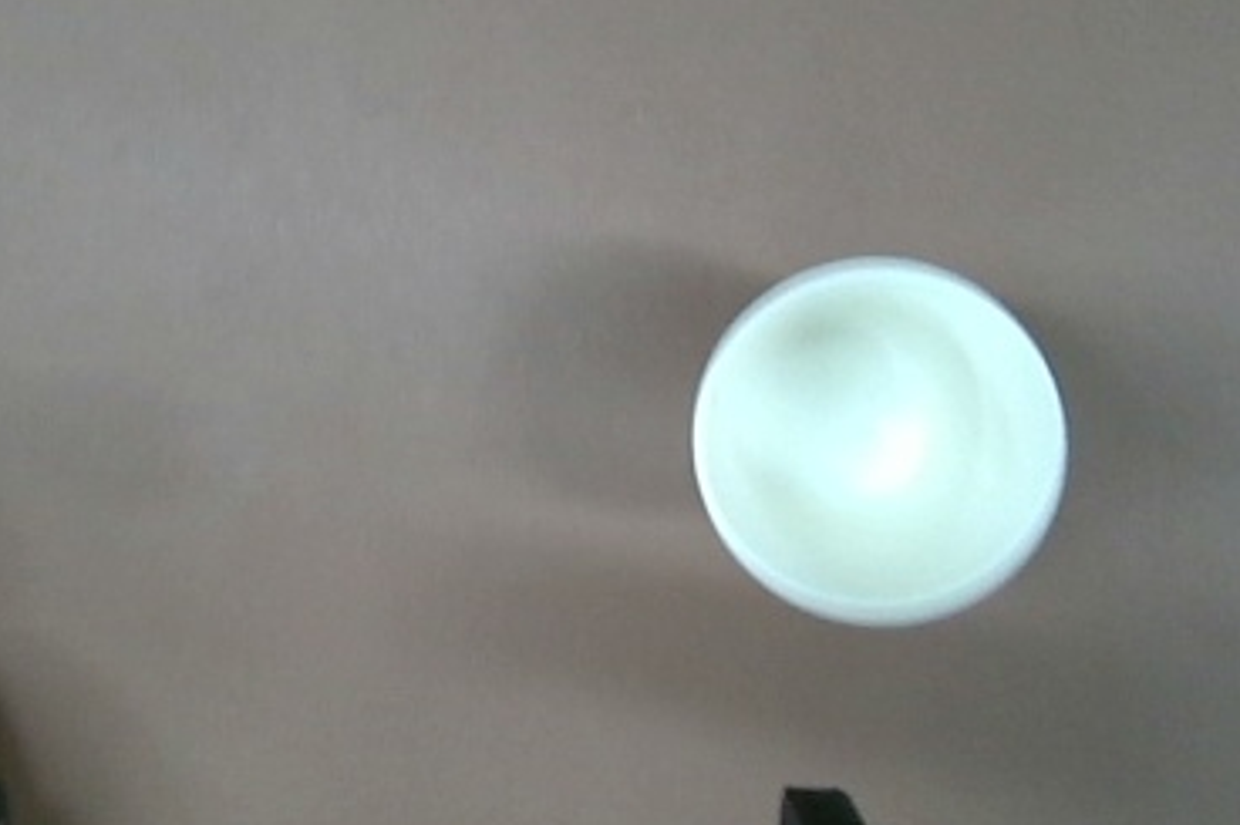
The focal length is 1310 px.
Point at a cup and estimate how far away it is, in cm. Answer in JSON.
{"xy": [881, 409], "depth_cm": 35.2}
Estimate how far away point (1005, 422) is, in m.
0.30
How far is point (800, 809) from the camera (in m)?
0.14
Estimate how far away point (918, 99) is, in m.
0.35
